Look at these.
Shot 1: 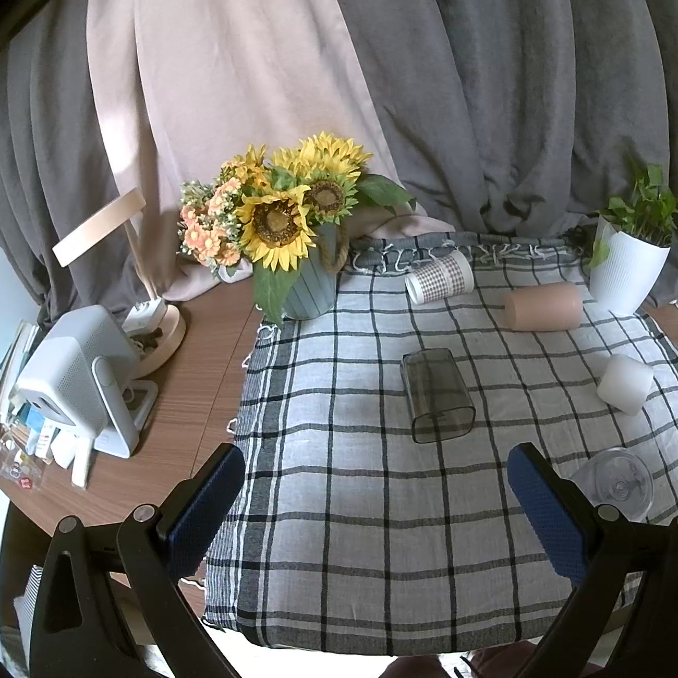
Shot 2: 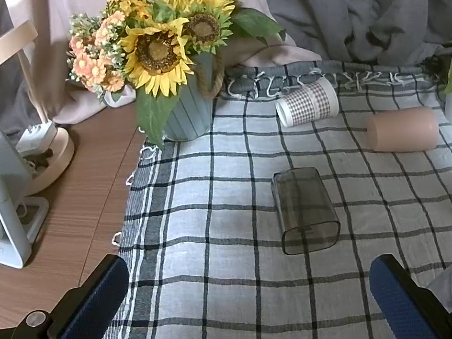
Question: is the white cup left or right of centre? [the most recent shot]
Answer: right

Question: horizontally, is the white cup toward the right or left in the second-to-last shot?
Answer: right

